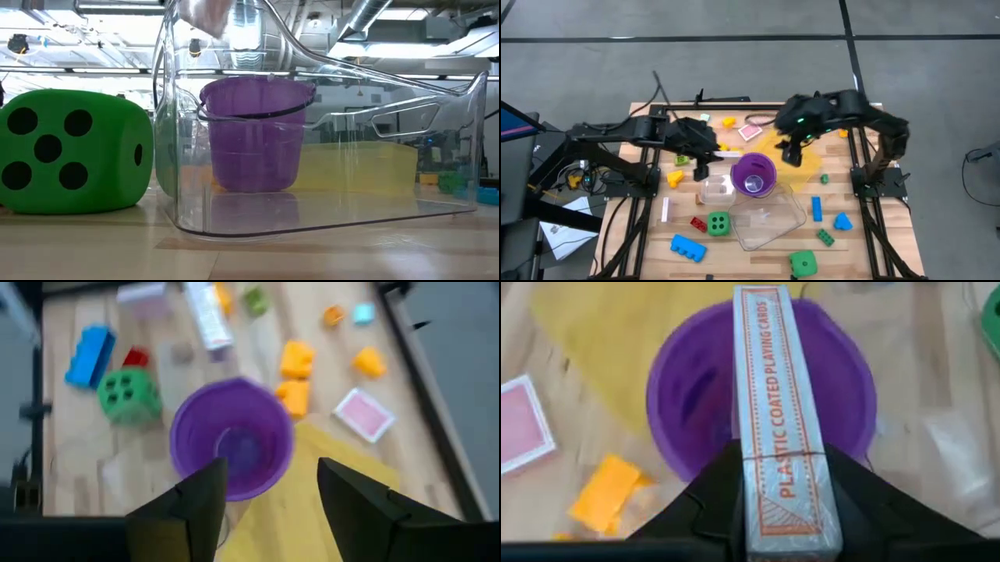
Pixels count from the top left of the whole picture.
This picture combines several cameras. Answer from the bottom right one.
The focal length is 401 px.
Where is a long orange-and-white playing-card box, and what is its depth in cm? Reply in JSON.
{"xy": [773, 414], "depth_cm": 9.8}
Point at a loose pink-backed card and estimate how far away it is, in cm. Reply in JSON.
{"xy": [508, 423], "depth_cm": 39.7}
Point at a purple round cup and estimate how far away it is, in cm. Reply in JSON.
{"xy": [705, 401], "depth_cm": 38.8}
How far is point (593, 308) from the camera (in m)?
0.472
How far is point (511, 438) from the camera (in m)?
0.390
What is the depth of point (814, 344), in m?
0.336
